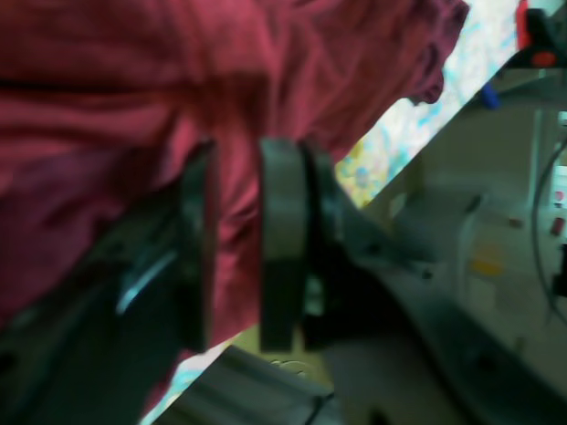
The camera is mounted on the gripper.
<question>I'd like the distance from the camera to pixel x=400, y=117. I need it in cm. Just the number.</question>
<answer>37.2</answer>
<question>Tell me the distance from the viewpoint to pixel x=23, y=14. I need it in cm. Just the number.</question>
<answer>11.4</answer>
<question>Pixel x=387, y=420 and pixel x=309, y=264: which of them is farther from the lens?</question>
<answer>pixel x=309, y=264</answer>
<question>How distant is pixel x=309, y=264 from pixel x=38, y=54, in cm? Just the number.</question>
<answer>8.3</answer>
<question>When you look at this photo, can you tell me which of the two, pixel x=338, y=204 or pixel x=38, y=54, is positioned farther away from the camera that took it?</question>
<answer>pixel x=38, y=54</answer>
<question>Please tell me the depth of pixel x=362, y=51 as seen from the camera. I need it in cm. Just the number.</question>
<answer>25.2</answer>
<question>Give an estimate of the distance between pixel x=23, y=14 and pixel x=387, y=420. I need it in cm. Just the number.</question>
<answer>11.7</answer>
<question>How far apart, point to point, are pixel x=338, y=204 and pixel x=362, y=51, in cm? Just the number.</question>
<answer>17.7</answer>
